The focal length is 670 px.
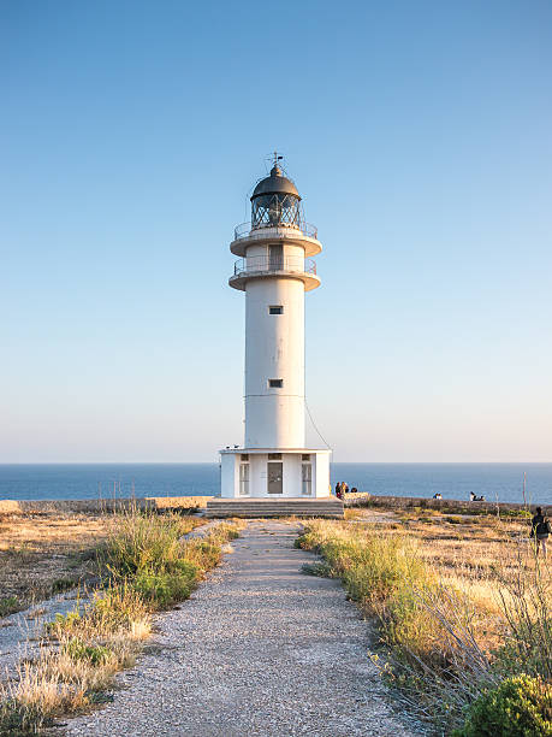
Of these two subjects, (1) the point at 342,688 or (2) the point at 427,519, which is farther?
(2) the point at 427,519

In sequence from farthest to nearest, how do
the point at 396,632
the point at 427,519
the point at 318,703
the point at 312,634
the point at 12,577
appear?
the point at 427,519 → the point at 12,577 → the point at 312,634 → the point at 396,632 → the point at 318,703

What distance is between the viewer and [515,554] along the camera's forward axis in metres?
15.4

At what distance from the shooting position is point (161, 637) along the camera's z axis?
7484mm

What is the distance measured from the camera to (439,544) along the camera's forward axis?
1766cm

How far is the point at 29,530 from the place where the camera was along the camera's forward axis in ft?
76.5

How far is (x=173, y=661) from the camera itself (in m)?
6.57

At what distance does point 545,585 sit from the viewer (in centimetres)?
612

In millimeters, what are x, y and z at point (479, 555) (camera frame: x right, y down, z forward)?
(4613, 4244, 15109)

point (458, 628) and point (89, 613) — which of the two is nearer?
point (458, 628)

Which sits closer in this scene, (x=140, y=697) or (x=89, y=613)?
(x=140, y=697)

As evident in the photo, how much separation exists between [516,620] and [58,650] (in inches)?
169

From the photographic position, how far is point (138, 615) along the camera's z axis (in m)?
7.95

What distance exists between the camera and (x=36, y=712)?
4.89 m

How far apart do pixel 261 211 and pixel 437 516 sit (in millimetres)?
16527

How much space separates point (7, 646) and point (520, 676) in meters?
5.44

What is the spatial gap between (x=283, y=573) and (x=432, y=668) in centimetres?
668

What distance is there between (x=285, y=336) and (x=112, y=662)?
958 inches

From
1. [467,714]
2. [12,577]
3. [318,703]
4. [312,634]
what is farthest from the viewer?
[12,577]

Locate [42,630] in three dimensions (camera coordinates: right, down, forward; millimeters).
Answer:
(-2662, 2985, 7598)

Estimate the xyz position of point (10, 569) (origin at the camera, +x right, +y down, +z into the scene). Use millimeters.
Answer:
(-5380, 4053, 13477)

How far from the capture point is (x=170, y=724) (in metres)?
4.92

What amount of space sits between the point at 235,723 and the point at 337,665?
5.95 ft
